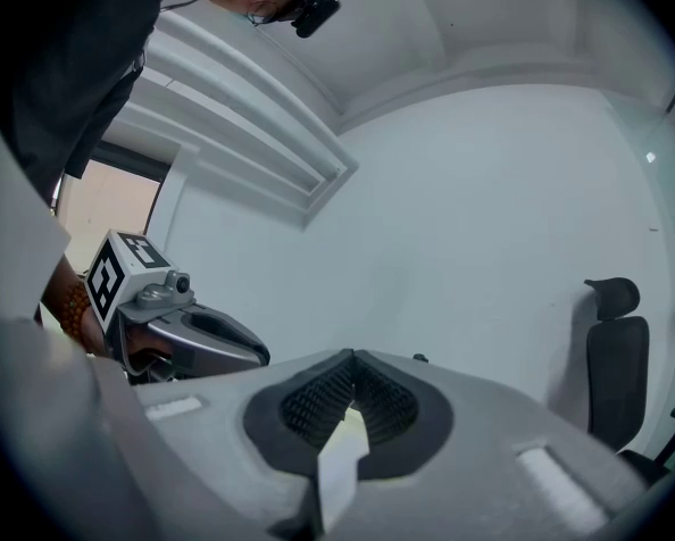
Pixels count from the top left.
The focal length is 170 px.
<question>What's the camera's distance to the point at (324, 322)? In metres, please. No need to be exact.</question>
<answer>about 1.19 metres</answer>
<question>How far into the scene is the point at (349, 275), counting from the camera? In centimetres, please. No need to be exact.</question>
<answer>about 111 centimetres</answer>
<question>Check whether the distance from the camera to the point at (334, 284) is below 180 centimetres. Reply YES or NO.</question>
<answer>YES</answer>
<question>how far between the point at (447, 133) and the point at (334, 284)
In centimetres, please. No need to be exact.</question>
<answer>about 127 centimetres</answer>
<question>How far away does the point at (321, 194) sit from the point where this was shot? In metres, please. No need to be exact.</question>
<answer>about 1.42 metres</answer>
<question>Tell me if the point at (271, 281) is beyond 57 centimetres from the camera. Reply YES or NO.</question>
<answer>YES</answer>
